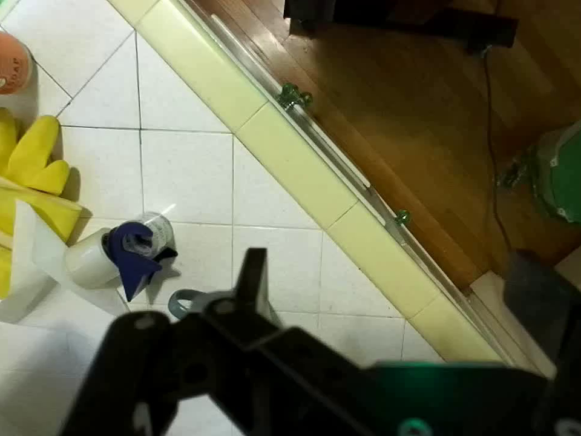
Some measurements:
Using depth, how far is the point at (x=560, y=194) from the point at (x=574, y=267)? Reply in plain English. approx 0.31 m
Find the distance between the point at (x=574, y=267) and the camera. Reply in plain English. It's 1.41 m away.
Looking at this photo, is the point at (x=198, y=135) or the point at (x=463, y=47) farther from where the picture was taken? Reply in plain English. The point at (x=463, y=47) is the farther one.
